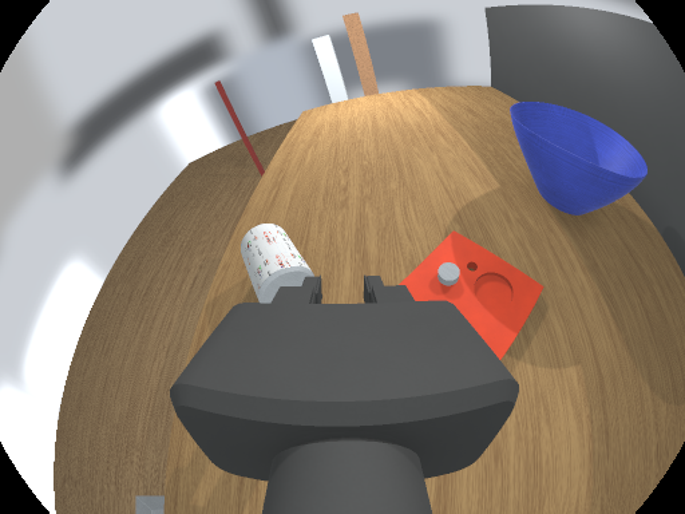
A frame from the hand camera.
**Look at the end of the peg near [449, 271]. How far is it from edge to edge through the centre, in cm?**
Around 2.5 centimetres

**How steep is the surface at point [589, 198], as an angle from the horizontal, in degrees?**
Around 60 deg

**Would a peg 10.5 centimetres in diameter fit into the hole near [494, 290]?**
No

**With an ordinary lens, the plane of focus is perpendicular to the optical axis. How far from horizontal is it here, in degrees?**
Around 42 deg

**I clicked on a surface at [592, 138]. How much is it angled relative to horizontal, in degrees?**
Around 65 deg

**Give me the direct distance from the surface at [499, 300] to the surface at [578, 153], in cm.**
Around 38.5 centimetres

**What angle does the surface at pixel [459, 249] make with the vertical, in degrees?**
Around 90 deg

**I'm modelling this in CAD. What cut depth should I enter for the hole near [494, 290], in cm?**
Around 0.6 centimetres

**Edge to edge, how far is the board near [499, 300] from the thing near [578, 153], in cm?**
Around 14.6 centimetres

